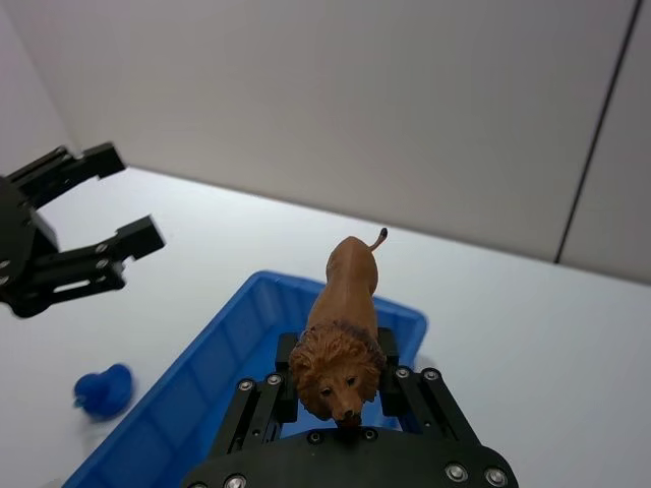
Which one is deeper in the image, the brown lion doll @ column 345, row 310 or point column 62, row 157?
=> Point column 62, row 157.
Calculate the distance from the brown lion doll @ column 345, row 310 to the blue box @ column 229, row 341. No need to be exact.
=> Roughly 247 mm.
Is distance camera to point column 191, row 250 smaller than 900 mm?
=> Yep.
